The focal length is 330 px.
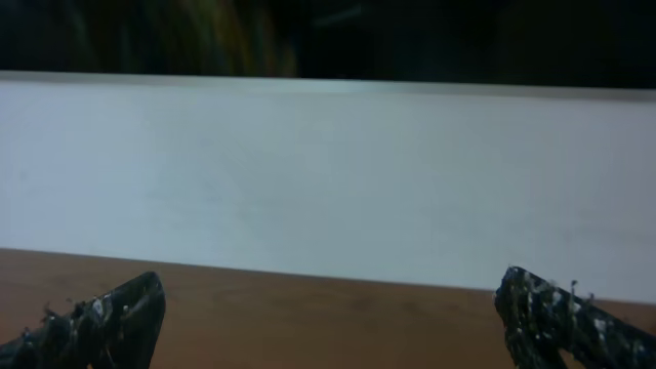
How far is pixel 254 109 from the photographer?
0.612m

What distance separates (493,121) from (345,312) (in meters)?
0.415

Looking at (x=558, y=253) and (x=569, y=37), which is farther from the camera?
(x=558, y=253)

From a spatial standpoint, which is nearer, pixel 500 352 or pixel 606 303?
pixel 500 352

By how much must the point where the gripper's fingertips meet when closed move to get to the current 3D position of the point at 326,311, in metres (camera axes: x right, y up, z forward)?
(0.003, -0.174, 0.447)

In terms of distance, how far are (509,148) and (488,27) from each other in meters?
0.213

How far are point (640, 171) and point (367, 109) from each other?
1.596 feet

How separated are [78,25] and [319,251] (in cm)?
62.9

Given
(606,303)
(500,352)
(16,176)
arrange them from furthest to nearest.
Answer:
(16,176), (606,303), (500,352)

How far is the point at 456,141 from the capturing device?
0.594 metres

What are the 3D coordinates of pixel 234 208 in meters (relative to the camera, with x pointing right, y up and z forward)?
(-0.177, -0.050, 0.648)

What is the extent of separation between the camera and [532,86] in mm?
575

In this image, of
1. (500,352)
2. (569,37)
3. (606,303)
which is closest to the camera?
(500,352)

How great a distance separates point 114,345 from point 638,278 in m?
0.829

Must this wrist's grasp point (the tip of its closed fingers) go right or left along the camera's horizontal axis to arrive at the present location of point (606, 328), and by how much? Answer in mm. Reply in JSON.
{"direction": "right", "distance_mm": 54}

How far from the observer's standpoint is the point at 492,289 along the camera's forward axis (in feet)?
2.074

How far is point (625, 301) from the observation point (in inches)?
24.10

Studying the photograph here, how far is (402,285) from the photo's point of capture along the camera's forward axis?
24.96 inches

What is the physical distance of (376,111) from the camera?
59.6 cm

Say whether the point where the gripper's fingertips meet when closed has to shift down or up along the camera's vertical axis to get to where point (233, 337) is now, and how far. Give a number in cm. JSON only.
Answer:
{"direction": "down", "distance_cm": 18.3}

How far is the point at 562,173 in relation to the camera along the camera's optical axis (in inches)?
23.12

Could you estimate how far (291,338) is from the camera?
18.46 inches

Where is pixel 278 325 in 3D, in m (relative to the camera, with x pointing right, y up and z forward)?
(-0.070, -0.213, 0.496)

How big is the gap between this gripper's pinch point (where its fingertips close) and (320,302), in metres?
0.499

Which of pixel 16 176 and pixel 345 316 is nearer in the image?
pixel 345 316

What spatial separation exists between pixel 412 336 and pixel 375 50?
0.476m

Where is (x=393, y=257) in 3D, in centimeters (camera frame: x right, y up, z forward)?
(13.1, -14.4, 64.1)
